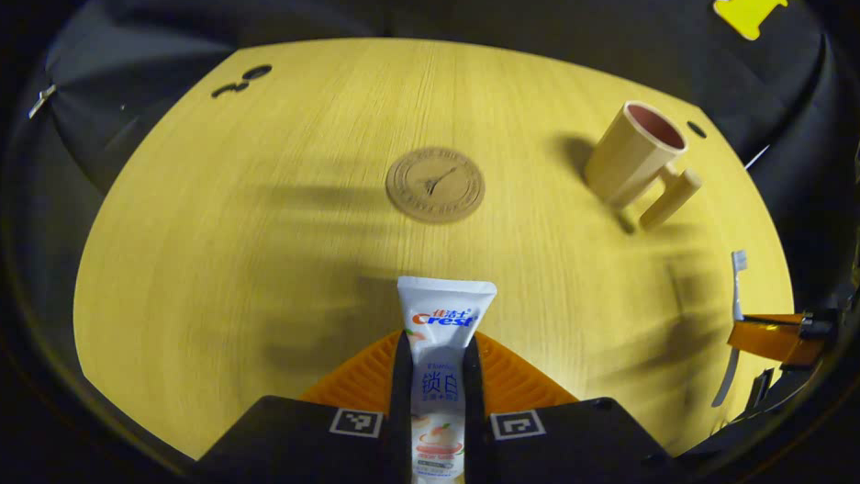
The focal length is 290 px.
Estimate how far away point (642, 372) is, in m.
0.17
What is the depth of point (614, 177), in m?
0.25
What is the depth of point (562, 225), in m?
0.26
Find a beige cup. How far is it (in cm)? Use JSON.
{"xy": [640, 146], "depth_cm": 19.8}
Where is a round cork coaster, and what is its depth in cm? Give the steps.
Pixel: (436, 178)
Edges: (386, 185), (484, 185)
Size in the image = 484 - 386 = 98 px
Physical size ≈ 9.0 cm
Depth = focal length * physical size / size in the image = 290 * 9.0 / 98 = 26.6 cm
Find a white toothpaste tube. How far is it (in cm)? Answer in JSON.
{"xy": [444, 305], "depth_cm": 11.7}
